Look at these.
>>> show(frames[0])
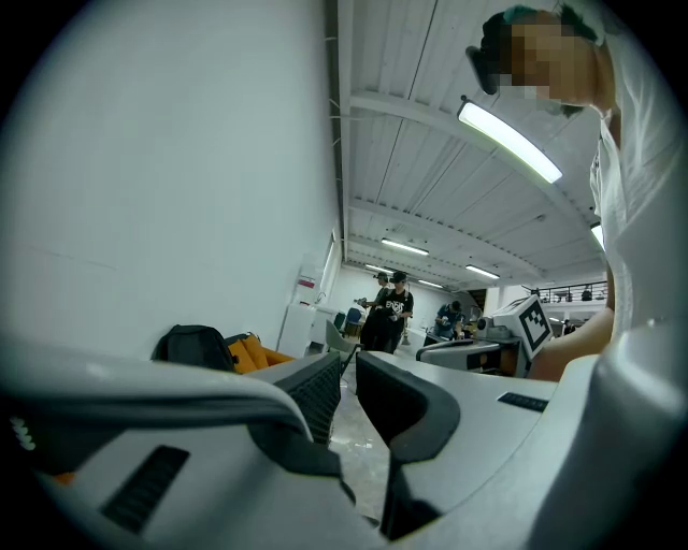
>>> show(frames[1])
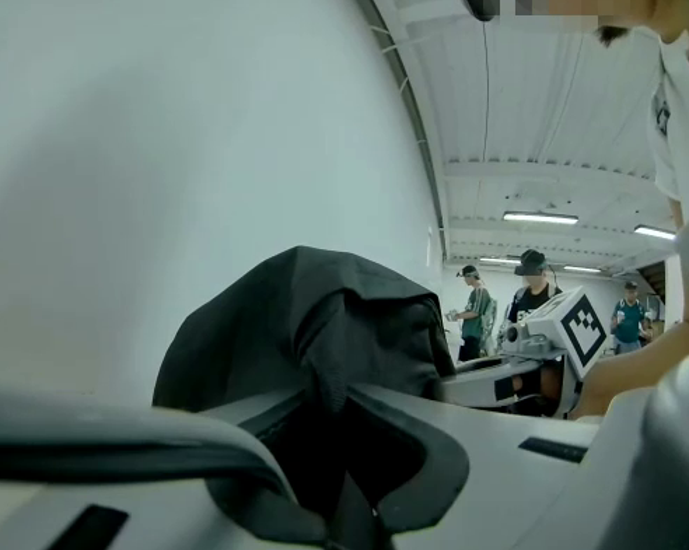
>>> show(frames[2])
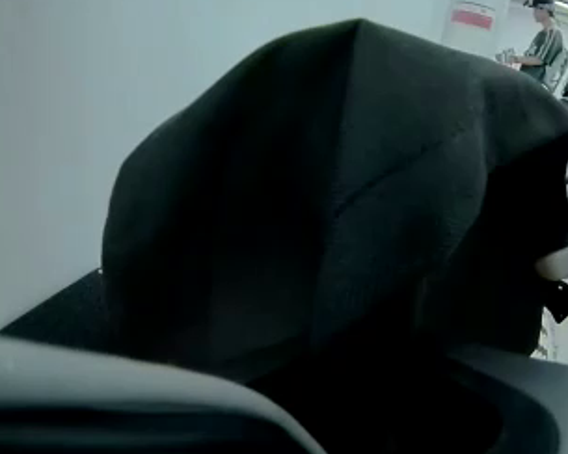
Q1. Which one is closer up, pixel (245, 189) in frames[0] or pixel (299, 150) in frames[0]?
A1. pixel (245, 189) in frames[0]

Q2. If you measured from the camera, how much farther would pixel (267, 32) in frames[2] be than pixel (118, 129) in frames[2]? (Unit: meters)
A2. 0.07

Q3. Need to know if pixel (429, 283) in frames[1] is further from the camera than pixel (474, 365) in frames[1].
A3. yes

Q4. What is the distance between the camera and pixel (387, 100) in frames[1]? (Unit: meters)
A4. 1.10

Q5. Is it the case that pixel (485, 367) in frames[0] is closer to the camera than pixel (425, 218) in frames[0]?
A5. yes

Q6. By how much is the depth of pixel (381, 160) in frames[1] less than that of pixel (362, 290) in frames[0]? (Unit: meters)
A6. 3.10

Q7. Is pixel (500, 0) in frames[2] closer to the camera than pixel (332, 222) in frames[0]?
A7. yes

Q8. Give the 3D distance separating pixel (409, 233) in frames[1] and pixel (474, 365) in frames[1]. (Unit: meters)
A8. 1.49

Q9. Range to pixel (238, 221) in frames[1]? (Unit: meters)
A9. 0.34

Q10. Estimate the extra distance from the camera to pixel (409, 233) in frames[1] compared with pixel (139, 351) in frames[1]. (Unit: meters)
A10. 1.40

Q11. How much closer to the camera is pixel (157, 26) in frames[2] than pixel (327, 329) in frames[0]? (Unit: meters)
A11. 1.43

